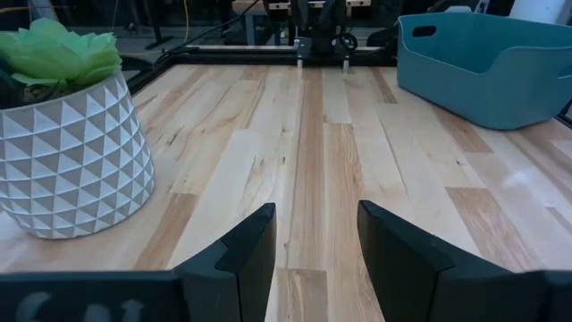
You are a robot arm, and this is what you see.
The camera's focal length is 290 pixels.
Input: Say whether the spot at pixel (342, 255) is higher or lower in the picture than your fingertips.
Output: In the picture, the spot at pixel (342, 255) appears lower than the fingertips.
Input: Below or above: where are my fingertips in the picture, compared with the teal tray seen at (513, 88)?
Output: The fingertips appear below the teal tray seen at (513, 88) in the picture.
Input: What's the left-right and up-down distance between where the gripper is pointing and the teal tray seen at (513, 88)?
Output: The end effector points straight at the teal tray after shifting 28.4 centimetres right and 2.0 centimetres up.
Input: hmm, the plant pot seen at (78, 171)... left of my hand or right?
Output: In the photo, the plant pot is found to the left of the gripper.
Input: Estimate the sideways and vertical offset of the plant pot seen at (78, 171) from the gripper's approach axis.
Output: To line the gripper up with the plant pot seen at (78, 171) in its own frame, it should move 18.3 centimetres left and 3.0 centimetres down.
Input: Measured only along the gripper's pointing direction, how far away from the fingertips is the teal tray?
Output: The along-axis distance from the fingertips to the teal tray works out to 29.2 centimetres.
